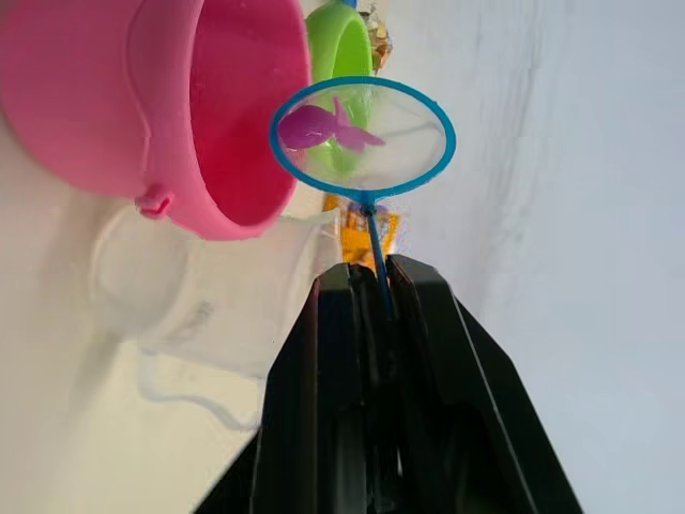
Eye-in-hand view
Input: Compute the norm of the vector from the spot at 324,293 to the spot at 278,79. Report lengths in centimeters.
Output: 14.7 centimetres
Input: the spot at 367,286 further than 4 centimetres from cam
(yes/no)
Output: yes
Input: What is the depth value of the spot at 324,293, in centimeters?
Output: 7.3 centimetres
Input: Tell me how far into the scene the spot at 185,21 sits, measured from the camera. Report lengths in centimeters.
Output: 11.0 centimetres
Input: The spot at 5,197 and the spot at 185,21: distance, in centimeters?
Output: 9.8 centimetres
